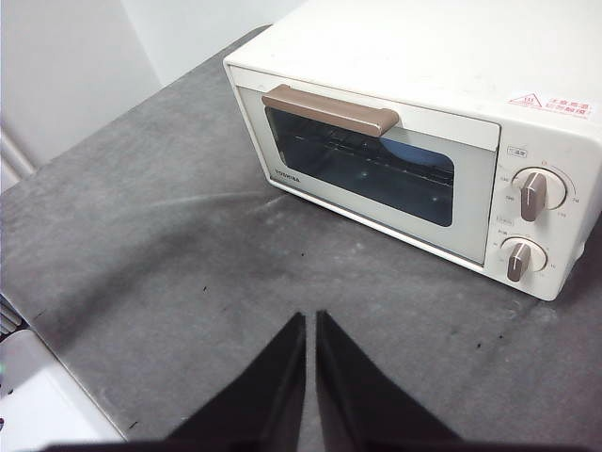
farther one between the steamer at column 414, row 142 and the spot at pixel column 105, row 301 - the spot at pixel column 105, row 301
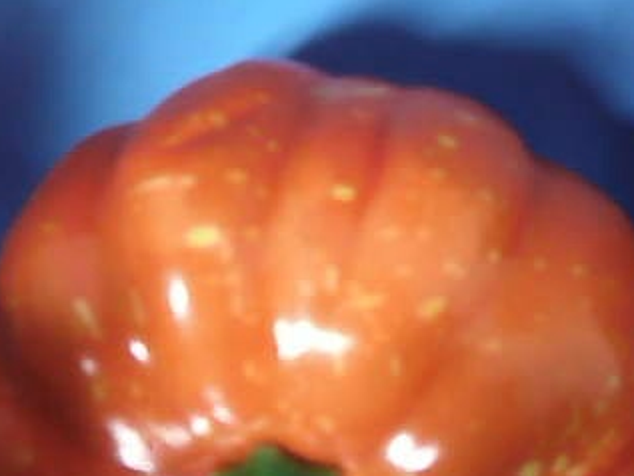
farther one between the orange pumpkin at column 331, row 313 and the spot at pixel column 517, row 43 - the spot at pixel column 517, row 43
